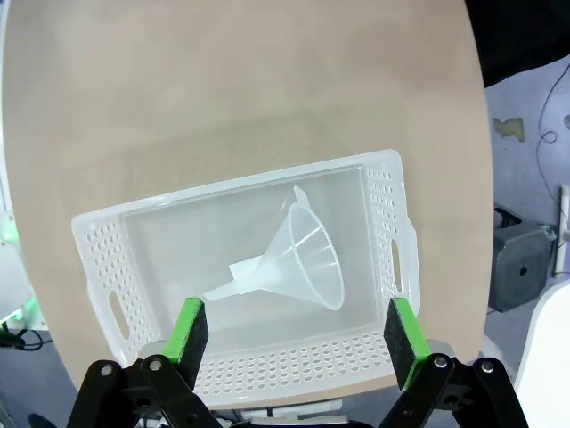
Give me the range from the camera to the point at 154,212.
31.8 centimetres

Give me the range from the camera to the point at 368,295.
34.5 centimetres

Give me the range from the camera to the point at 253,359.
34.0 centimetres

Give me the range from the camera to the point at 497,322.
131.6 centimetres

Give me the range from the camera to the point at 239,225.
32.4 centimetres

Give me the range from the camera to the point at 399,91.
30.3 centimetres

